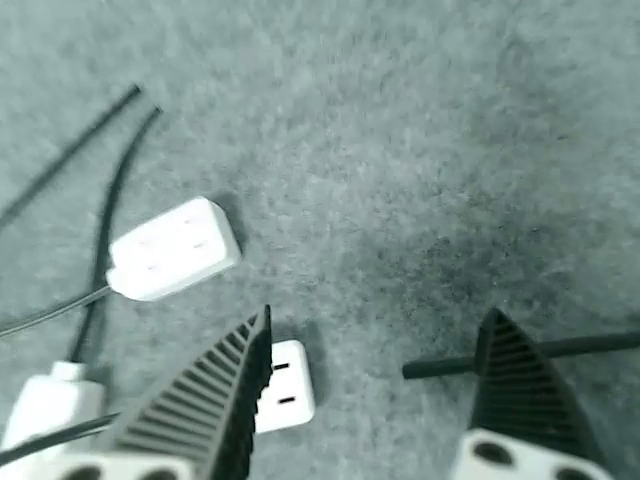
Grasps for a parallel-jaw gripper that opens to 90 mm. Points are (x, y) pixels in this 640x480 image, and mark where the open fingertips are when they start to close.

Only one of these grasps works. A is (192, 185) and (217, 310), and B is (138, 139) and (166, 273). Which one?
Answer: A

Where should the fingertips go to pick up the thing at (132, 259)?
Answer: [[163, 208], [192, 311]]

